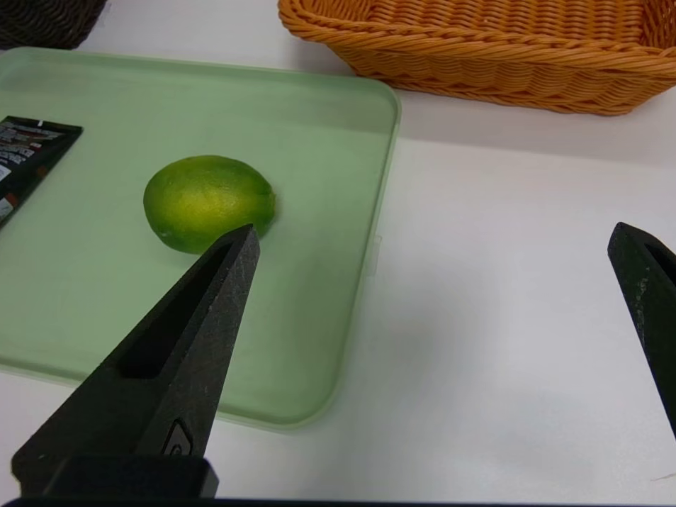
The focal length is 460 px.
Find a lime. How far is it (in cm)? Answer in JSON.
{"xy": [207, 193], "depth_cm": 28.0}
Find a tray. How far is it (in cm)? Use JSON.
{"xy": [40, 302], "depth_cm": 33.0}
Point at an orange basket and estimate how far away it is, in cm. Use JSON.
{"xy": [563, 55], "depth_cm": 26.9}
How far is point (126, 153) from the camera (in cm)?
37.3
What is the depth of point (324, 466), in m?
0.275
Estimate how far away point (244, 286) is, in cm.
11.0
